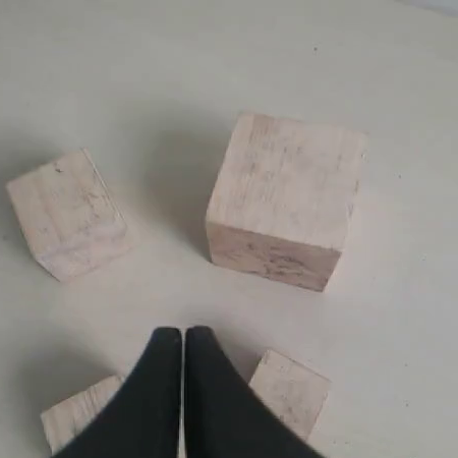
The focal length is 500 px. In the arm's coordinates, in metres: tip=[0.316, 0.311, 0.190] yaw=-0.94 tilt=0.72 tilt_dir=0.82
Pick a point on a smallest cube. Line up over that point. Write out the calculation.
Smallest cube: at (293, 393)
Going straight down, the gripper lands at: (230, 389)
Offset right in the picture ~ 0.036 m
Offset up in the picture ~ -0.003 m
Picture right, in the arm's axes = (cos(yaw), sin(yaw)) = (cos(-0.94), sin(-0.94)) = (0.590, -0.808)
Picture up, in the arm's axes = (-sin(yaw), cos(yaw)) = (0.808, 0.590)
Move = offset right * picture right + offset up * picture up = 0.036 * (0.590, -0.808) + (-0.003) * (0.808, 0.590) = (0.019, -0.031) m
Goal = tip + move = (0.316, 0.311) + (0.019, -0.031) = (0.335, 0.280) m
Length of the move = sqrt(0.019**2 + (-0.031)**2) = 0.036 m
Already lined up (within 0.02 m)? 0.036 >= 0.02, so no
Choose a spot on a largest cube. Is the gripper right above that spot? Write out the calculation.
Largest cube: at (288, 197)
Going straight down, the gripper lands at: (230, 389)
Offset right in the picture ~ 0.038 m
Offset up in the picture ~ 0.098 m
Picture right, in the arm's axes = (cos(yaw), sin(yaw)) = (cos(-0.94), sin(-0.94)) = (0.590, -0.808)
Picture up, in the arm's axes = (-sin(yaw), cos(yaw)) = (0.808, 0.590)
Move = offset right * picture right + offset up * picture up = 0.038 * (0.590, -0.808) + 0.098 * (0.808, 0.590) = (0.102, 0.027) m
Goal = tip + move = (0.316, 0.311) + (0.102, 0.027) = (0.418, 0.338) m
Length of the move = sqrt(0.102**2 + 0.027**2) = 0.106 m
Lined up (within 0.02 m)? 0.106 >= 0.02, so no
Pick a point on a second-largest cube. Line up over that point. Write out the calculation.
Second-largest cube: at (68, 214)
Going straight down, the gripper lands at: (230, 389)
Offset right in the picture ~ -0.093 m
Offset up in the picture ~ 0.099 m
Picture right, in the arm's axes = (cos(yaw), sin(yaw)) = (cos(-0.94), sin(-0.94)) = (0.590, -0.808)
Picture up, in the arm's axes = (-sin(yaw), cos(yaw)) = (0.808, 0.590)
Move = offset right * picture right + offset up * picture up = -0.093 * (0.590, -0.808) + 0.099 * (0.808, 0.590) = (0.025, 0.134) m
Goal = tip + move = (0.316, 0.311) + (0.025, 0.134) = (0.341, 0.445) m
Length of the move = sqrt(0.025**2 + 0.134**2) = 0.136 m
Already lined up (within 0.02 m)? 0.136 >= 0.02, so no
